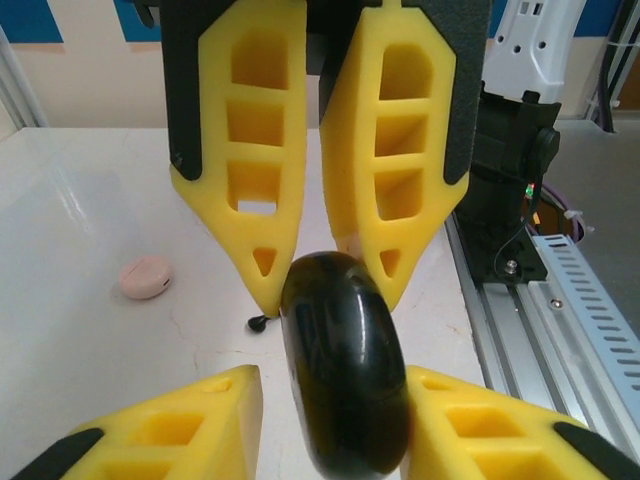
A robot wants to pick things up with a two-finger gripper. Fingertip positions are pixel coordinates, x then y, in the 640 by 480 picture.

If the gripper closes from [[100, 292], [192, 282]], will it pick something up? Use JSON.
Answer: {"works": true}

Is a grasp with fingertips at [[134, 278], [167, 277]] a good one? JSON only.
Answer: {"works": false, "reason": "too_narrow"}

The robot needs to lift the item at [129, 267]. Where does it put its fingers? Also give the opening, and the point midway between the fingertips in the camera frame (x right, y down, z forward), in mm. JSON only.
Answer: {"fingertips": [[111, 297], [183, 268]], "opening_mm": 70, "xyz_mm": [-168, 44, 382]}

